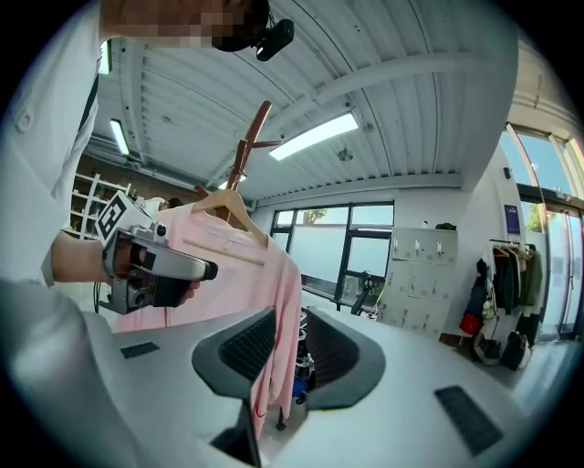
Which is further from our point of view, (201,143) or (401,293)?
(201,143)

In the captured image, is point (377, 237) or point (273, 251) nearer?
point (273, 251)

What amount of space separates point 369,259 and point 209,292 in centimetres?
296.3

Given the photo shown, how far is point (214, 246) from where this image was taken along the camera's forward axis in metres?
0.281

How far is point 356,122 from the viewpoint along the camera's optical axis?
3.405 feet

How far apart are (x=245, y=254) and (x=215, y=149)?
289.0 cm

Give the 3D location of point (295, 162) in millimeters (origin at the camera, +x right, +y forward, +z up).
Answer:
(70, 2486, 1429)

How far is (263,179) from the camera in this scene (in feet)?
11.126

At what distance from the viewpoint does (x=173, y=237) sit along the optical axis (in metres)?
0.245

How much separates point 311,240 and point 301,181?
1.581 meters

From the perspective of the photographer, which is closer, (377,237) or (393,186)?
(393,186)

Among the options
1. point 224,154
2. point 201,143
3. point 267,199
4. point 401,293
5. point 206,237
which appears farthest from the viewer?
point 267,199

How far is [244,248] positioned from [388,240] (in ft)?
9.551

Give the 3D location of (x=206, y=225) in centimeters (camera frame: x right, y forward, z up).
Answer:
(-19.3, 28.4, 2.4)

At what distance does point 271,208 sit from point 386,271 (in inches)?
153.92

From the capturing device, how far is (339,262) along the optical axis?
9.935 ft

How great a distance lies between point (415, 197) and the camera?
1961 millimetres

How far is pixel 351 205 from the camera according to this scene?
301.5 cm

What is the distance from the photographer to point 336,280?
2.994 metres

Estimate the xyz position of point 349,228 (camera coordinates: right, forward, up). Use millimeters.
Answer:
(1305, 2992, 157)

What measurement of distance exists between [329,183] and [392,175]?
135.1cm

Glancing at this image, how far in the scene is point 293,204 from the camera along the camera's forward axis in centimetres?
418.0

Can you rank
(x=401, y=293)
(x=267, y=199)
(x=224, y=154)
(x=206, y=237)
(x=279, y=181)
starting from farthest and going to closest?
(x=267, y=199) → (x=279, y=181) → (x=224, y=154) → (x=401, y=293) → (x=206, y=237)
